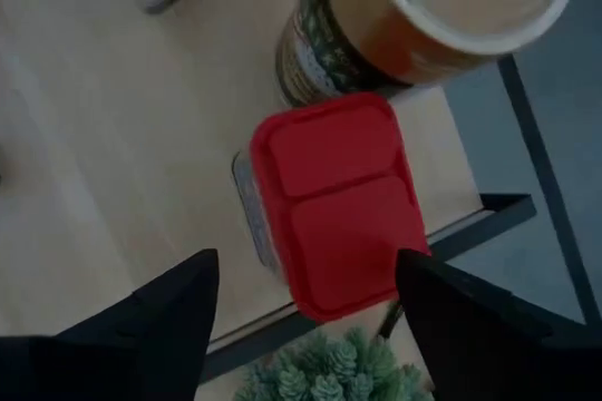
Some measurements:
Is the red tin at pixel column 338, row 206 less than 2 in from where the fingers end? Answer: yes
